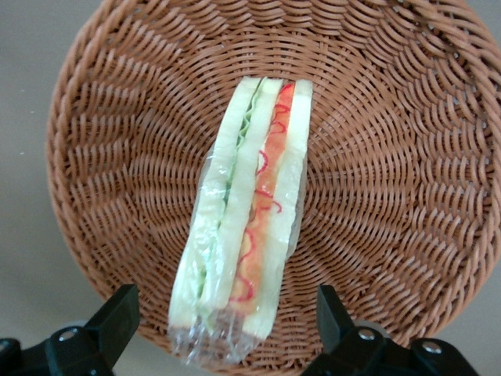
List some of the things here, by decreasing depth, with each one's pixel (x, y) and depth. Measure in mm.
brown wicker basket: [402, 216]; 224 mm
wrapped sandwich: [247, 211]; 147 mm

